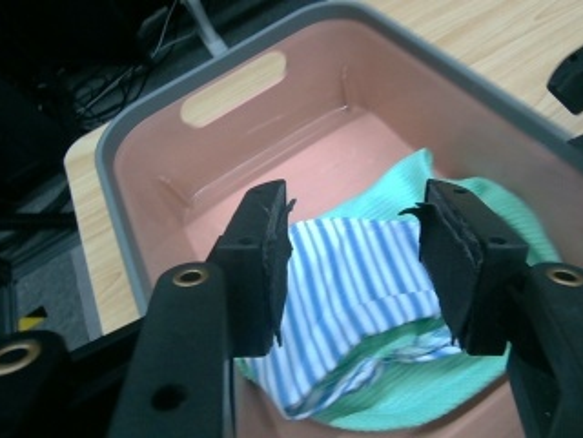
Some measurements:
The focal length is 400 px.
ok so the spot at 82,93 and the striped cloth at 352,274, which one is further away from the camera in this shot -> The spot at 82,93, it's more distant.
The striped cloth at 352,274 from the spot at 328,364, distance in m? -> approx 0.051 m
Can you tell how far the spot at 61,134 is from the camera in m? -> Around 1.394 m.
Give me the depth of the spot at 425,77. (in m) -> The depth is 0.225 m.
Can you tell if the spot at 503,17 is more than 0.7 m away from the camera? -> no
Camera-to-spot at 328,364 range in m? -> Around 0.187 m.
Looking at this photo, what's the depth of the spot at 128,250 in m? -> About 0.198 m from the camera.
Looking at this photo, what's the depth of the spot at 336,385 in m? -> 0.192 m from the camera.
